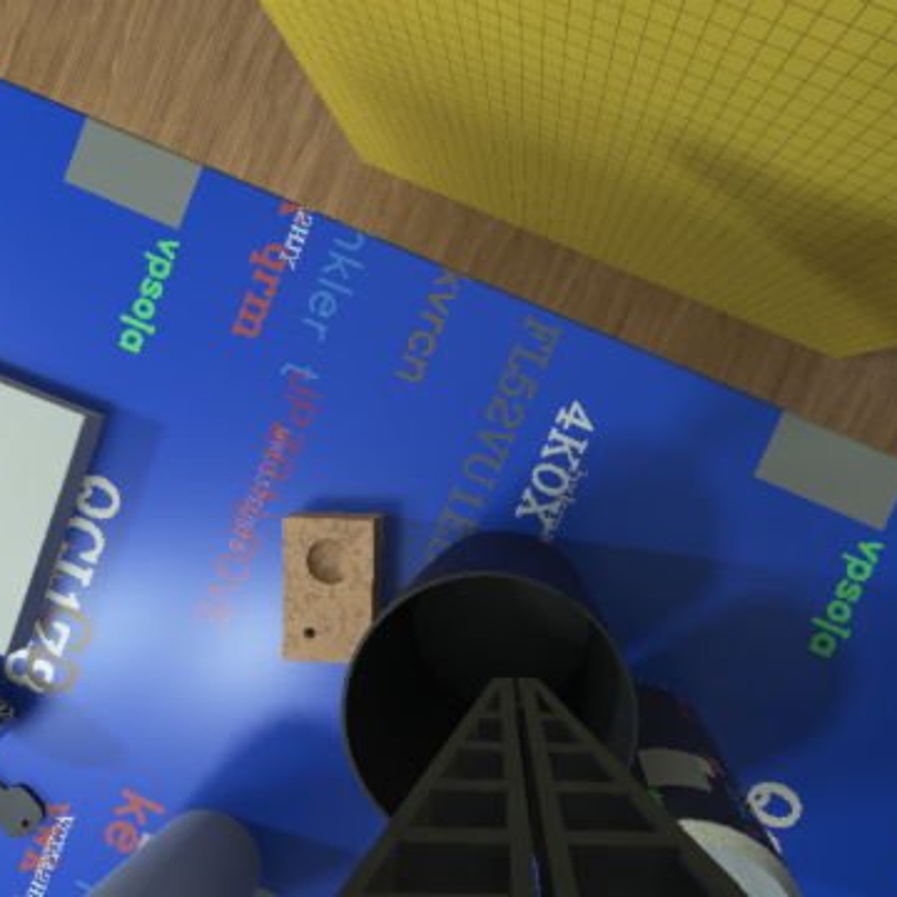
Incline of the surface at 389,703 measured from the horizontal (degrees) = 87 deg
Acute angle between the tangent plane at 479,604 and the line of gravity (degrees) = 90 deg
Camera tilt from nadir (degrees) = 8 deg
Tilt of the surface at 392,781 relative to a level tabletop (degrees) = 88 deg
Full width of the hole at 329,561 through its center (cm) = 2.2 cm
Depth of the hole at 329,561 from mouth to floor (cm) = 0.5 cm
